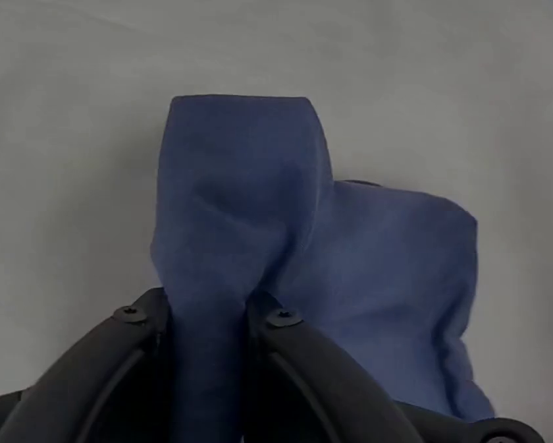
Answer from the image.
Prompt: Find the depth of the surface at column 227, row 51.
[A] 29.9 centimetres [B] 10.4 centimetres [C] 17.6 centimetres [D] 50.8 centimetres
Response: [A]

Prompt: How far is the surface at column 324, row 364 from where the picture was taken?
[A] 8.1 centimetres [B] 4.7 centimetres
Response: [A]

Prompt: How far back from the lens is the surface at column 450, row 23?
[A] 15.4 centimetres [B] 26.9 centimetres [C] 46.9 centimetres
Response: [C]

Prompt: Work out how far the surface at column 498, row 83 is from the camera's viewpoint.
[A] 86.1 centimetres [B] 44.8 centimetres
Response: [B]

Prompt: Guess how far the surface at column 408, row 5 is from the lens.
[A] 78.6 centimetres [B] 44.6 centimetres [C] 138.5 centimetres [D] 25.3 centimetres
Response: [B]

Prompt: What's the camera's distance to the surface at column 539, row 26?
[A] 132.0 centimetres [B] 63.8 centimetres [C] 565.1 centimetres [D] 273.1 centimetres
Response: [B]

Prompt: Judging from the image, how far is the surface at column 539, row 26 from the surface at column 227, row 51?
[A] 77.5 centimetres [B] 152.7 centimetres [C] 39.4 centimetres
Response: [A]

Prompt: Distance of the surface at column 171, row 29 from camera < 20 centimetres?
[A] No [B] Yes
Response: [A]

